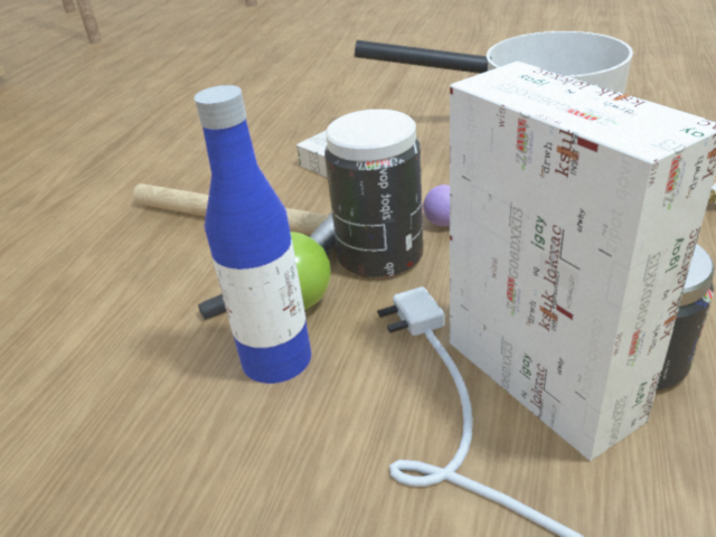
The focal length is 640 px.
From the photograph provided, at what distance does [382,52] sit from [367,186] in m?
0.332

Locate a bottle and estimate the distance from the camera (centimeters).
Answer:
(251, 246), 43.3 centimeters

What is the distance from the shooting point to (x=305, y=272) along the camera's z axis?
0.541 metres

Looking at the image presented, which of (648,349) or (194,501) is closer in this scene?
(648,349)

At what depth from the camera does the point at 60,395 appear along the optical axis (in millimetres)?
520

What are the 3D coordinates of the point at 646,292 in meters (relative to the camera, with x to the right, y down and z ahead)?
(0.159, 0.013, 0.358)

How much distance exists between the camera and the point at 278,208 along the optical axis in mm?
442

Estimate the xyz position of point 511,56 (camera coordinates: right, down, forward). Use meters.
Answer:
(0.207, -0.286, 0.868)

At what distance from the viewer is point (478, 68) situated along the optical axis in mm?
807

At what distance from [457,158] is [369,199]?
0.467 feet

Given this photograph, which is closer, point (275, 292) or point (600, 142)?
point (600, 142)

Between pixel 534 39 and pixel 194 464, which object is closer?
pixel 194 464

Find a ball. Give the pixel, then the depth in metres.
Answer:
[437, 206], 0.648 metres

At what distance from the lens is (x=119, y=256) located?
2.242ft

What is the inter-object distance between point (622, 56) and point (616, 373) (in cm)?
55.6

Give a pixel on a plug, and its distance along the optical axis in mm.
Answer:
(414, 312), 543 mm

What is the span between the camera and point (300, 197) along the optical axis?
2.471 ft

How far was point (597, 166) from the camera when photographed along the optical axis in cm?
32.7

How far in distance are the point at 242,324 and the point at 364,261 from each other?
15.9 centimetres

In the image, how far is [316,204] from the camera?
737 mm
